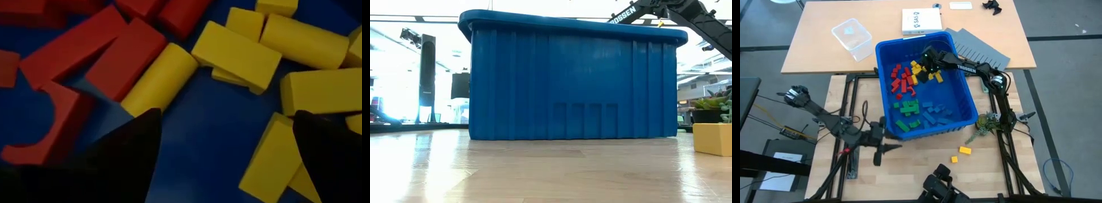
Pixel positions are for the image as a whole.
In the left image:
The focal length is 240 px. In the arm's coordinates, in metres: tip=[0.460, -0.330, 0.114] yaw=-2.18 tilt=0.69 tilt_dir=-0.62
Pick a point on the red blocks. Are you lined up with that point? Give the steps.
Red blocks: pixel (74, 44)
Where the gripper would land if lowered straight down: (217, 136)
Error right in the picture ≈ -0.115 m
Error up in the picture ≈ 0.069 m
Picture right, in the arm's axes = (cos(yaw), sin(yaw)) = (cos(-2.18), sin(-2.18)) = (-0.572, -0.820)
Picture up, in the arm's axes = (-sin(yaw), cos(yaw)) = (0.820, -0.572)
Move = error right · picture right + error up · picture up = -0.115 · (-0.572, -0.820) + 0.069 · (0.820, -0.572) = (0.122, 0.055) m
Target = tip + move = (0.460, -0.330) + (0.122, 0.055) = (0.582, -0.275) m
Distance to move = √(0.122² + 0.055²) = 0.134 m
Lined up (within 0.02 m)? 0.134 ≥ 0.02, so no
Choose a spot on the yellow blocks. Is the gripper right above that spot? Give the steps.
Yellow blocks: pixel (236, 55)
Where the gripper would land if lowered straight down: (217, 136)
Error right in the picture ≈ 0.013 m
Error up in the picture ≈ 0.054 m
Picture right, in the arm's axes = (cos(yaw), sin(yaw)) = (cos(-2.18), sin(-2.18)) = (-0.572, -0.820)
Picture up, in the arm's axes = (-sin(yaw), cos(yaw)) = (0.820, -0.572)
Move = error right · picture right + error up · picture up = 0.013 · (-0.572, -0.820) + 0.054 · (0.820, -0.572) = (0.037, -0.042) m
Target = tip + move = (0.460, -0.330) + (0.037, -0.042) = (0.497, -0.372) m
Distance to move = √(0.037² + (-0.042)²) = 0.056 m
Lined up (within 0.02 m)? 0.056 ≥ 0.02, so no
